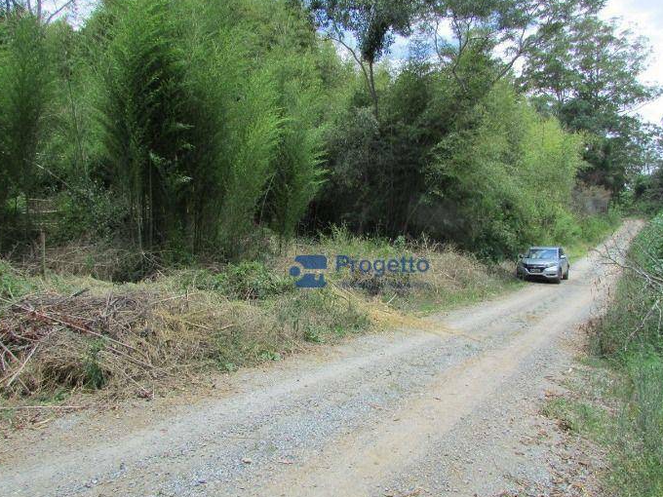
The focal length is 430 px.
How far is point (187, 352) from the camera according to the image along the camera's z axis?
15.7 feet

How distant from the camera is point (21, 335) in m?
4.17

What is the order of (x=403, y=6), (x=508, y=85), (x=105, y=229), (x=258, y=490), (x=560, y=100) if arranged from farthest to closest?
(x=560, y=100) > (x=508, y=85) > (x=403, y=6) > (x=105, y=229) > (x=258, y=490)

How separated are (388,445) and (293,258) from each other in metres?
5.86

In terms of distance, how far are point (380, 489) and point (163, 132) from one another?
5.70 meters

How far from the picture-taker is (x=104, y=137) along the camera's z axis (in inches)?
263

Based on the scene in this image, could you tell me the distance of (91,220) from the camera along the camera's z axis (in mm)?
7762

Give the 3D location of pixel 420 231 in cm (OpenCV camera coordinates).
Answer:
(283, -54, 1374)

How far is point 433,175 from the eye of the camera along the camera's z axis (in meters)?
12.2

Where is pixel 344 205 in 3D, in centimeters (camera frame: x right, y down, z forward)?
(42, -137, 1375)

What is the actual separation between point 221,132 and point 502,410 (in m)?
5.50

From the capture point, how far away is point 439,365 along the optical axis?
17.4 feet

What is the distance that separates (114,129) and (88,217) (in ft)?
6.92

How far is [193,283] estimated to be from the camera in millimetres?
6280

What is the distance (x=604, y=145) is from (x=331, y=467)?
4301 centimetres

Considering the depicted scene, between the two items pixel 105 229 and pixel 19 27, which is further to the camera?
pixel 105 229

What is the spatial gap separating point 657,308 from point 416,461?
479 centimetres

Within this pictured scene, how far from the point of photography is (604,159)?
38.5 meters

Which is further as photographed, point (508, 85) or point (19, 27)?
point (508, 85)

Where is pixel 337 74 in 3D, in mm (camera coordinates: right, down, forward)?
(228, -6087, 15251)

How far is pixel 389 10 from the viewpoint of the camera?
11.5m

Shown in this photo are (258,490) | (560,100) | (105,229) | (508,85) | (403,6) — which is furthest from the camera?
(560,100)

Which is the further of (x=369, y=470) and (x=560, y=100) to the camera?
(x=560, y=100)
